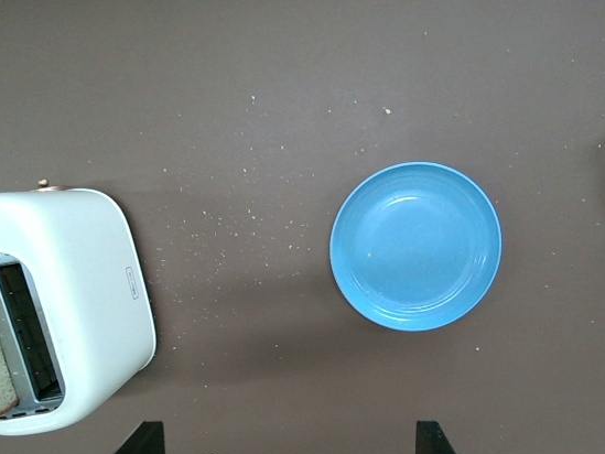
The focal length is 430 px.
The distance separating the blue plate at pixel (x=414, y=246) and the toaster at pixel (x=68, y=309) is roughly three hundred sixty-eight millimetres.
Looking at the toaster and the blue plate, the one further back is the blue plate.
The breadth of the blue plate is about one hundred ninety-nine millimetres.
